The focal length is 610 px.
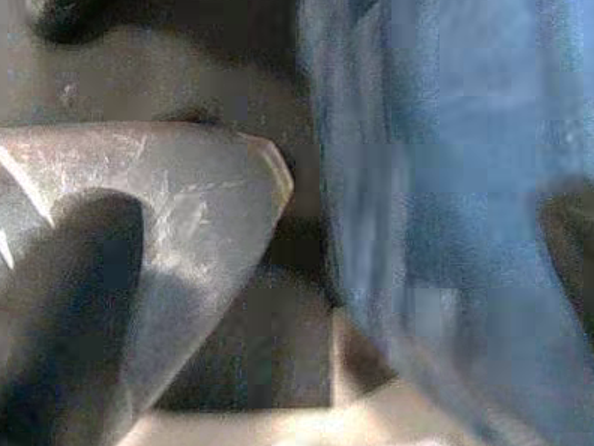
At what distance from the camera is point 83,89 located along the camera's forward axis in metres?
0.654

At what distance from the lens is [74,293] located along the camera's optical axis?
72 mm

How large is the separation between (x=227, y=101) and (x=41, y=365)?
0.601m

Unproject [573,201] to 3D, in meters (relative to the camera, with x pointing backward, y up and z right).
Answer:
(-0.090, 0.003, 0.041)

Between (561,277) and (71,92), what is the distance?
64.6cm

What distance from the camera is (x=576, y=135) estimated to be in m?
0.122

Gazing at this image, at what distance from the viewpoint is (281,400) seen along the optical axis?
71.2cm

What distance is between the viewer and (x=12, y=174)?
13.3cm

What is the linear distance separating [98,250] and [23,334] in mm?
19

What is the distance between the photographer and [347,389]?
2.299ft

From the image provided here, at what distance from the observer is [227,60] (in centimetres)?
63.9

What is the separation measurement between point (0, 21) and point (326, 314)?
486 millimetres

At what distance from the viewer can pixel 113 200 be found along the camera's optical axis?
3.69 inches

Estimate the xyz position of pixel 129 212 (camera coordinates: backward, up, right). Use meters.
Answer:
(-0.094, 0.002, -0.026)

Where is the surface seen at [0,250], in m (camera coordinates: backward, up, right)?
(-0.114, -0.005, -0.055)

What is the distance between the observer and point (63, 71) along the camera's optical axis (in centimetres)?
65.3
